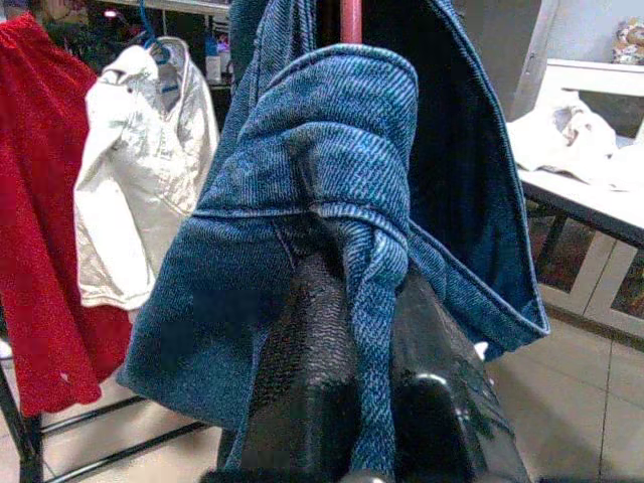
[INFO] closer to viewer pixel (x=67, y=286) vs the denim jeans seen at (x=333, y=200): denim jeans seen at (x=333, y=200)
[INFO] pixel (x=214, y=269) z-depth (millimetres): 105
[INFO] less depth (pixel (x=118, y=122) vs pixel (x=171, y=84)): pixel (x=118, y=122)
[INFO] camera depth of pixel (x=19, y=231) (millimetres): 579
[INFO] pixel (x=45, y=356) depth value (millimetres): 649
[INFO] pixel (x=171, y=84) → the denim jeans seen at (x=333, y=200) length (millimetres): 755
[INFO] pixel (x=105, y=353) depth value (millimetres): 717
[INFO] pixel (x=67, y=286) to pixel (x=19, y=231) straight line (millimetres): 119
